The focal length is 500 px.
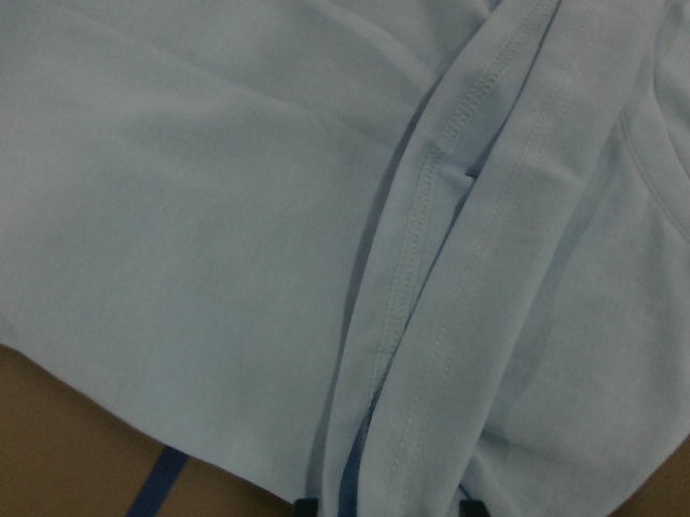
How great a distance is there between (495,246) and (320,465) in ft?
0.362

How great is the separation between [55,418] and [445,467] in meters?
0.147

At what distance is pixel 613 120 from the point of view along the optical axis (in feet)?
0.711

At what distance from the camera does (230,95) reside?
21.7cm

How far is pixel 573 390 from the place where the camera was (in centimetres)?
19.4

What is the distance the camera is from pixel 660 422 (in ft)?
0.630

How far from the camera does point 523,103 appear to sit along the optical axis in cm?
21.6

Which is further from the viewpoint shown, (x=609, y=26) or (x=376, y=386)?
(x=609, y=26)

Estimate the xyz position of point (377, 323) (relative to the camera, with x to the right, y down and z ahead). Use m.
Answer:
(0.012, 0.026, 0.197)

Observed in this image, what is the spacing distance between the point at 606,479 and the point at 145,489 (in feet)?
0.566

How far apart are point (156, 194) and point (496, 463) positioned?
17.2cm

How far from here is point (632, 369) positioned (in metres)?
0.196

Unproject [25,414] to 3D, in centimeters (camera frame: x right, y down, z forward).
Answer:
(-12.2, 6.0, 18.9)

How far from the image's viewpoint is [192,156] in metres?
0.211

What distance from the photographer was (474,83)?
0.217m

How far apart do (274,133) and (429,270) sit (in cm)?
8.8

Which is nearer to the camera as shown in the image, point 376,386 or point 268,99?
point 376,386

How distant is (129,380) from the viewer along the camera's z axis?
0.190 meters

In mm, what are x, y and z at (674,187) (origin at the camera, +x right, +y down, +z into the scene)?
(140, -29, 212)

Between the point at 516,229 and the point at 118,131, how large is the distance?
0.569 ft

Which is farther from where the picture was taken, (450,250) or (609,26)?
(609,26)
